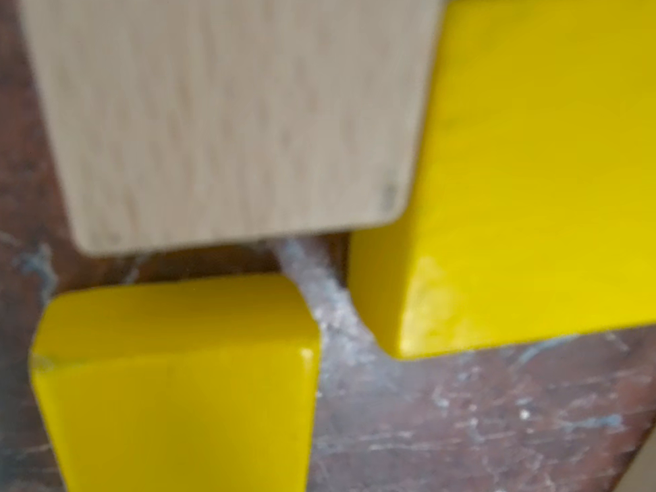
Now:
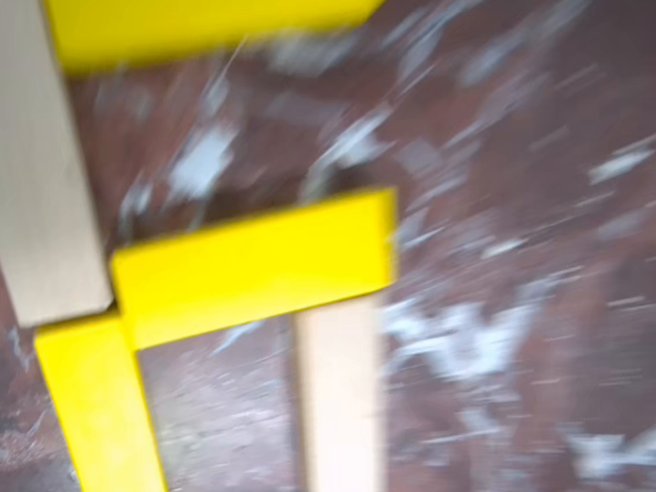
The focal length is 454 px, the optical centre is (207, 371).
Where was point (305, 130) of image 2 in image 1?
out of view
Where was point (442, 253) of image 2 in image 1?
out of view
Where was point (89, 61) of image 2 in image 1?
out of view
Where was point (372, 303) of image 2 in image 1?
out of view
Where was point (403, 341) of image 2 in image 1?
out of view
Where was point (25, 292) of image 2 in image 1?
[108, 129]
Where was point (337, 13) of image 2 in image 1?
out of view
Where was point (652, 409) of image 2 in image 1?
out of view
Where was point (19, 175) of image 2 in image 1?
out of view
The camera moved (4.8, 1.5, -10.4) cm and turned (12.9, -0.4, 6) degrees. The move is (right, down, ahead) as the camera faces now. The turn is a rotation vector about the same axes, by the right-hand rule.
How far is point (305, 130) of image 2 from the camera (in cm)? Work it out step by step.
Same point in image 1: out of view, so can't triangulate
Depth by eye: about 15.1 cm
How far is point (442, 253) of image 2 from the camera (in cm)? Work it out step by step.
Same point in image 1: out of view, so can't triangulate
Depth by eye: about 17.4 cm
